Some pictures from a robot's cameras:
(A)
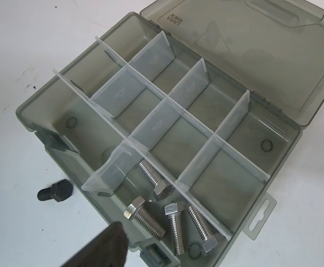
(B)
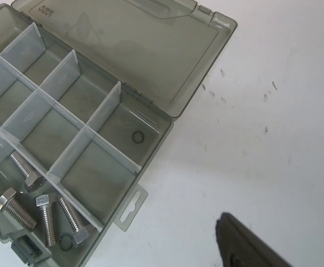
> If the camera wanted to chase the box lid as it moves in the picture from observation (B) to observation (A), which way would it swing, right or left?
Right
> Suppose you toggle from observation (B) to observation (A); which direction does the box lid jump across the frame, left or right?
Right
